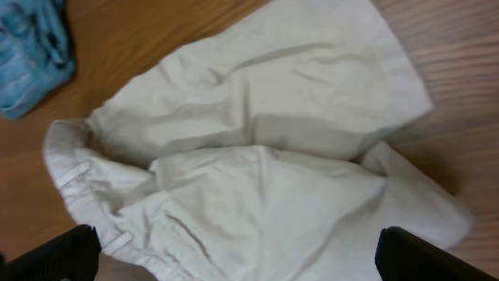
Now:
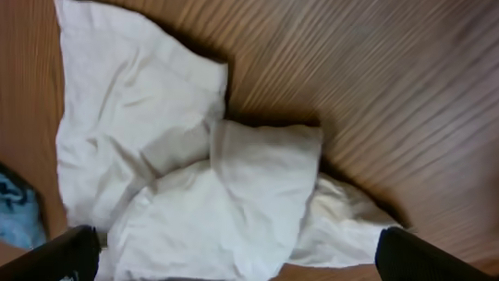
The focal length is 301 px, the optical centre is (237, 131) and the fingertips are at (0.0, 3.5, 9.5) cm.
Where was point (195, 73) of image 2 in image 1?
[406, 97]
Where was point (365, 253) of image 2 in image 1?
out of view
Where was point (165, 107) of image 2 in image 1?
[338, 100]
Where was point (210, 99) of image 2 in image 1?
[397, 122]
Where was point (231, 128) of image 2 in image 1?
[398, 157]
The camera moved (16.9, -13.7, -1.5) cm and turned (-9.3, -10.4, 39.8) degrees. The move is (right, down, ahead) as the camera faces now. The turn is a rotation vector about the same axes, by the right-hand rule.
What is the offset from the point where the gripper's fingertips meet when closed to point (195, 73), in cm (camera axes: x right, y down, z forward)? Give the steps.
Same point in image 1: (406, 97)
Lens distortion: small
With the camera's turn undone = (406, 97) rotated by (9.3, 10.4, -39.8) degrees = (403, -99)
Disparity in x = 403 − 195 = 208 px
Pixels from centre = 403 − 237 = 166 px
Depth = (focal length × move right − pixels from centre × move ahead) ÷ disparity = (301 × 16.9 − 166 × (-1.5)) ÷ 208 = (5086.9 − (-249)) ÷ 208 = 5335.9 ÷ 208 = 25.7 cm
Right of the camera = (x − centre x) × depth ÷ focal length = (195 − 237) × 25.7 ÷ 301 = -3.6 cm
Down from the camera = (y − centre y) × depth ÷ focal length = (73 − 131) × 25.7 ÷ 301 = -5.0 cm
From the fingertips = (right, down, depth) − fingertips = (-3.6, -5.0, 25.7) − (0.0, 3.5, 9.5) = (-3.6, -8.5, 16.2) cm
Is that point where the fingertips would close? no
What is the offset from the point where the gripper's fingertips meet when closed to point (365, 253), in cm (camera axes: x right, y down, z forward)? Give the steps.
Same point in image 1: out of view, so can't triangulate
Estimated depth ≈ 26.7 cm
Right of the camera ≈ 11.5 cm
Down from the camera ≈ 10.9 cm
From the fingertips = (right, down, depth) − fingertips = (11.5, 10.9, 26.7) − (0.0, 3.5, 9.5) = (11.5, 7.4, 17.2) cm
Is that point where the fingertips would close? no
